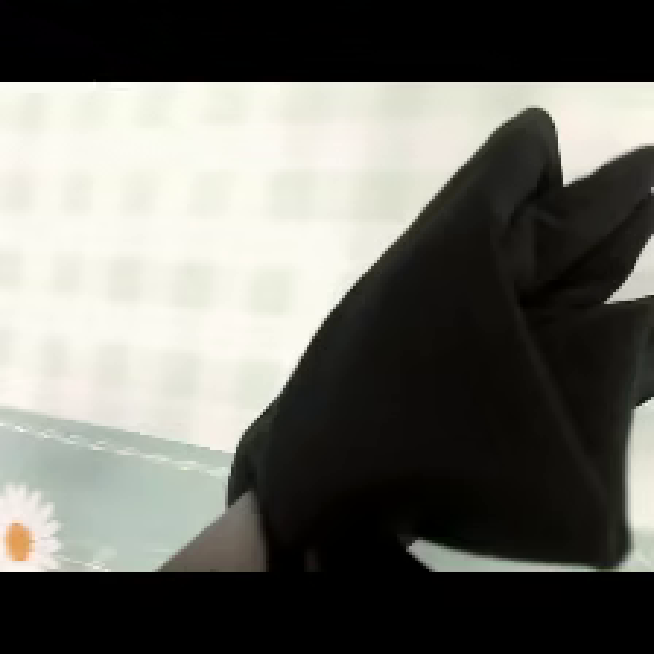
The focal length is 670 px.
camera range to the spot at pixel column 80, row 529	25.5in
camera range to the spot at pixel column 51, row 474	26.0in
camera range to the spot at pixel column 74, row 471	25.5in
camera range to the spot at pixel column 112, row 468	24.6in
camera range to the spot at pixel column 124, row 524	24.5in
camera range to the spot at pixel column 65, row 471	25.7in
